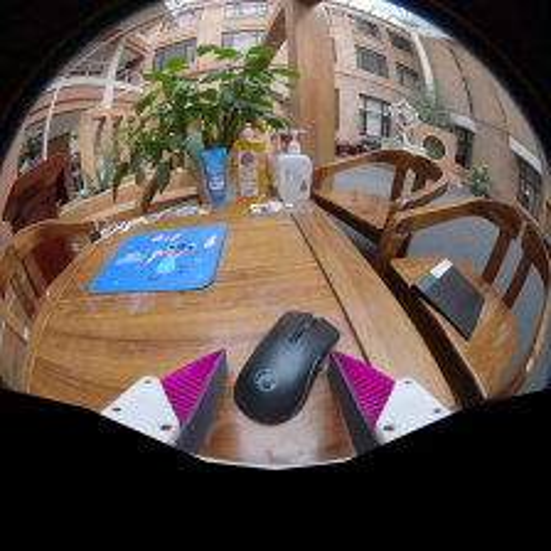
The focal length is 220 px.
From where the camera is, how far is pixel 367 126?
593.0 cm

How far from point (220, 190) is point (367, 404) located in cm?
55.0

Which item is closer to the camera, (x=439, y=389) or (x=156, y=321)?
(x=439, y=389)

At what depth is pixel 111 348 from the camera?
196 millimetres

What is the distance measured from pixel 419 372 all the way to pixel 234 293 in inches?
9.60

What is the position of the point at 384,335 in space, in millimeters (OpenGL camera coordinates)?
(124, -69, -215)

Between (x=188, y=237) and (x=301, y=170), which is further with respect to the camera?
(x=301, y=170)

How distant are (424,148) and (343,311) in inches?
255.12

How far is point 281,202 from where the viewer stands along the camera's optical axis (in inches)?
20.48

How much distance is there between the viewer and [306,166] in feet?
1.627

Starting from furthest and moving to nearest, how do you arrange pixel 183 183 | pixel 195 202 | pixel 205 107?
pixel 183 183 → pixel 195 202 → pixel 205 107

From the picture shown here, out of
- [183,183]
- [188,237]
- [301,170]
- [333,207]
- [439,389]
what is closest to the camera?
[439,389]

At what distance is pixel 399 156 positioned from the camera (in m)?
1.055

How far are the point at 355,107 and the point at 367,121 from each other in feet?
2.541

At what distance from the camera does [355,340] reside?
0.217 meters

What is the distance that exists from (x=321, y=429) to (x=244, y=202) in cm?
52.1

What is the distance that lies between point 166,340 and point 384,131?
9100mm

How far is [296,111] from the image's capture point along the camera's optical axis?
1.269 m

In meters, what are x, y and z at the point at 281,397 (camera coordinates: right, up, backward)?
(0.005, -0.094, -0.147)

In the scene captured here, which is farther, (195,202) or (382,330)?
(195,202)

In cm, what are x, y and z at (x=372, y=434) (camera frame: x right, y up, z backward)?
(4.0, -6.6, -6.3)

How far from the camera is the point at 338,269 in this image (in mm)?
316

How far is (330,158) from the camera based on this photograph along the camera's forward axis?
1.467 metres
